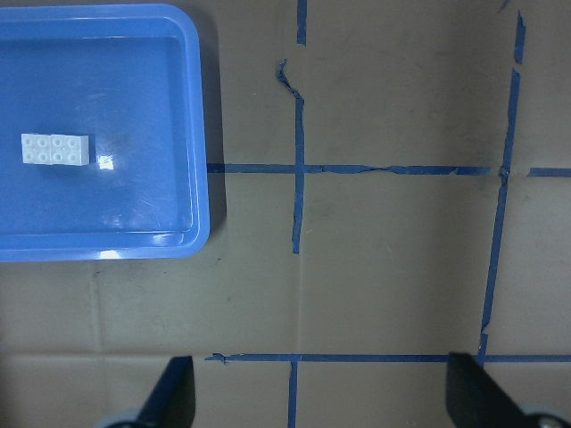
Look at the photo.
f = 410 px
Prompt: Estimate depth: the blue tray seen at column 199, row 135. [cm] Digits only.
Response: 43.4

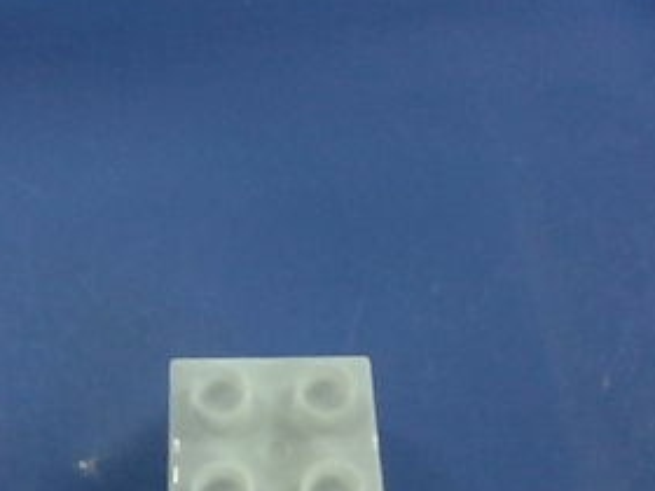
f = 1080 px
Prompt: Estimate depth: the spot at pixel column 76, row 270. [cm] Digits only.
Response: 20.0

